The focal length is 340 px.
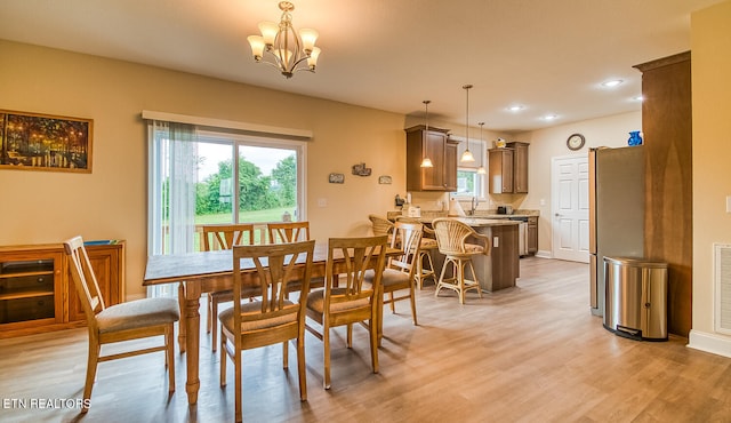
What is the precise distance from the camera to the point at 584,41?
311 centimetres

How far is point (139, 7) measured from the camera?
8.30 feet

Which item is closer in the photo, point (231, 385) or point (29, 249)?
point (231, 385)

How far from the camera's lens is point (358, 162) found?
5.16 m

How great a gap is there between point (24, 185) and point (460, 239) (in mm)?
4350

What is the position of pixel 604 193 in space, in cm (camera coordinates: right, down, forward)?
(232, -17, 325)

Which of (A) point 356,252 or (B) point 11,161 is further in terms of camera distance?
(B) point 11,161

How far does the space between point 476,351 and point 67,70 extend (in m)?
4.54

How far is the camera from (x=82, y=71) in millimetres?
3338

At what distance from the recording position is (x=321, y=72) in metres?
3.83

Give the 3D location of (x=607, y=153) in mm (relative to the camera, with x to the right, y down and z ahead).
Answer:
(2330, -556, 3234)

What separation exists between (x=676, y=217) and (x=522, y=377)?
2011mm

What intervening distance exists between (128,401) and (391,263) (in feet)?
7.31

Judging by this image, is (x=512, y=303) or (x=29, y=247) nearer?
(x=29, y=247)

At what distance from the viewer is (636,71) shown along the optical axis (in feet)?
12.6

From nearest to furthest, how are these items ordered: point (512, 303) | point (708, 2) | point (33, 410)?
1. point (33, 410)
2. point (708, 2)
3. point (512, 303)

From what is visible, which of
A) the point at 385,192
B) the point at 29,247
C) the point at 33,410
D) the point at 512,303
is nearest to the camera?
the point at 33,410

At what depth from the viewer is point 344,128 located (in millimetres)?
5020

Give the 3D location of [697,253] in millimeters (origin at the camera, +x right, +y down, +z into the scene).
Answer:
(2545, 320, 2572)

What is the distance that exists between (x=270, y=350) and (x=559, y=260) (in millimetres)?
5918

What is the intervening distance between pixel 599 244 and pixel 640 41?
1.93m

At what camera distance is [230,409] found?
185 cm

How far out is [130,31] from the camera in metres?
2.89
